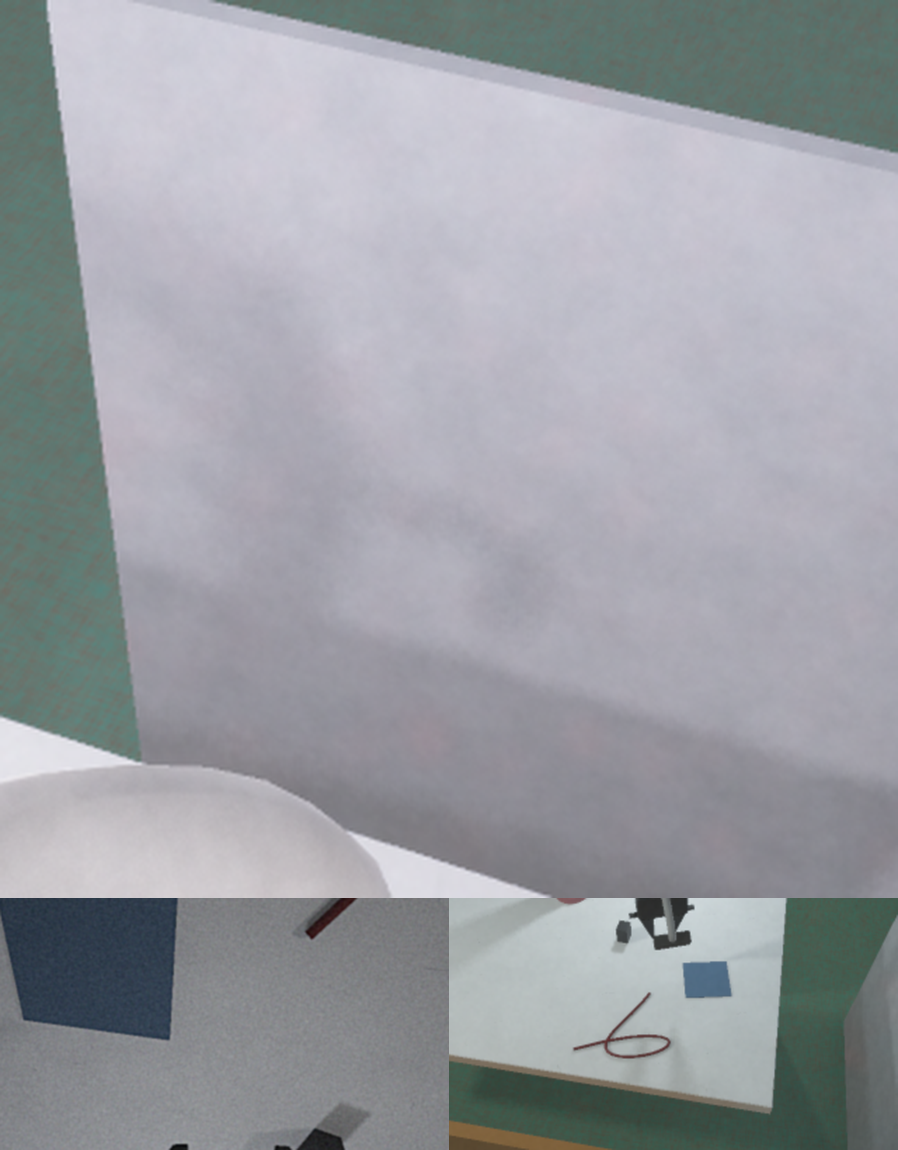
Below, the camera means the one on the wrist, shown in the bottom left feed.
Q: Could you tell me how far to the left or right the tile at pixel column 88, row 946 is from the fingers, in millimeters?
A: left by 91 mm
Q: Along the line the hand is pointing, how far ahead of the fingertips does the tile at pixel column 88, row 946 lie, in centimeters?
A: around 11.6 cm
